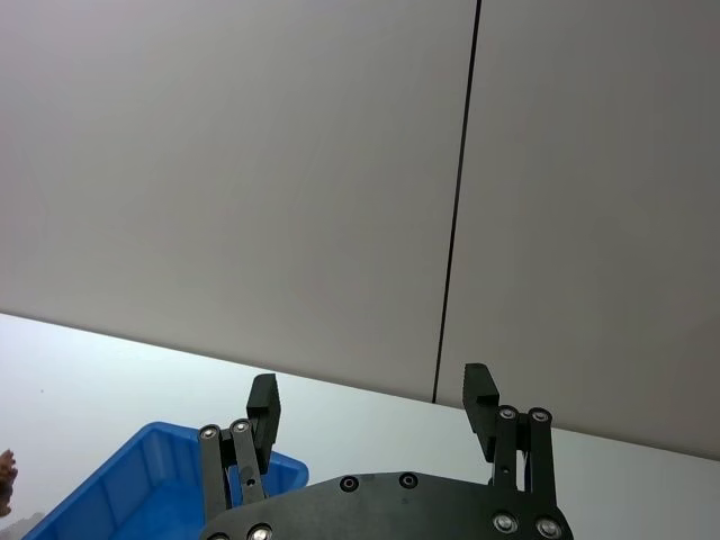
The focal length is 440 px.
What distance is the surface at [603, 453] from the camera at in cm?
51.6

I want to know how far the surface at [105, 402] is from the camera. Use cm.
56.8

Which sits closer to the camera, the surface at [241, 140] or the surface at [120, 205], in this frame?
surface at [241, 140]

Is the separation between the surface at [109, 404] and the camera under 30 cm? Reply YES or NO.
NO

